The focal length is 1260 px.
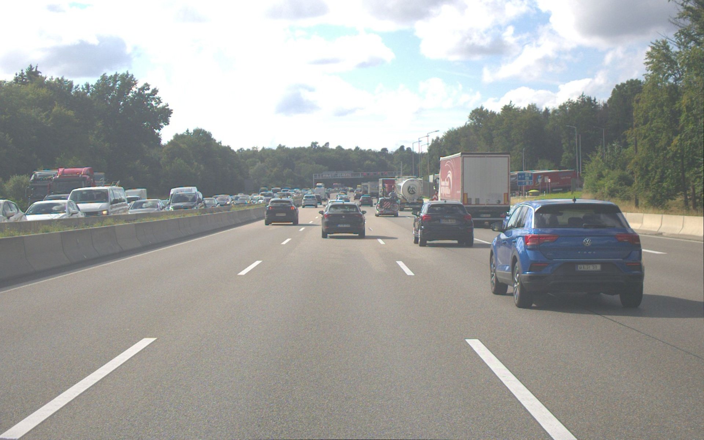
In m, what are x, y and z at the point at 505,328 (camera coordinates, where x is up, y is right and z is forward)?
(-1.35, 1.87, 15.08)

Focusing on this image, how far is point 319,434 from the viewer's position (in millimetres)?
8198

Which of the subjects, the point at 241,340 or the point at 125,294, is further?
the point at 125,294

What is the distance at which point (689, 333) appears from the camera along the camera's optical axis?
14.4 meters

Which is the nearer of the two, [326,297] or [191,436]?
[191,436]

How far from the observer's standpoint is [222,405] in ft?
31.0

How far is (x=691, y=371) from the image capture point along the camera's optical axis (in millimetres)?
11281

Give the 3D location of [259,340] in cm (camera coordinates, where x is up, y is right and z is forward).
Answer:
(-136, -99, 1379)

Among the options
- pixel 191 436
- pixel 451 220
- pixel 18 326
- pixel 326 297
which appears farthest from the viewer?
pixel 451 220

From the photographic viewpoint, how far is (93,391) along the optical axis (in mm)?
10032

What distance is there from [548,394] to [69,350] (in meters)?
5.28

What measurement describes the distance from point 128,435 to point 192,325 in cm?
716

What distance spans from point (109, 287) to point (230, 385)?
1198 centimetres

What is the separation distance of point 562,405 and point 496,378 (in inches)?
60.2

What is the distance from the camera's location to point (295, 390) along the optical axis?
1007cm

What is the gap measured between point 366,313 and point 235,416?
26.9 ft

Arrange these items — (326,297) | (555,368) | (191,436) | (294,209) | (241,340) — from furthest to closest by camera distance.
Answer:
1. (294,209)
2. (326,297)
3. (241,340)
4. (555,368)
5. (191,436)

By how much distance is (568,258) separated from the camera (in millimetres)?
15929

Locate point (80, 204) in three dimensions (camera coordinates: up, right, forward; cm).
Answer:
(38, -934, 4358)

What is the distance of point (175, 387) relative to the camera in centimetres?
1034

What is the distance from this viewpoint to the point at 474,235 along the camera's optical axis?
39544 millimetres

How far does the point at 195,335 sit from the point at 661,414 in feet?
21.6
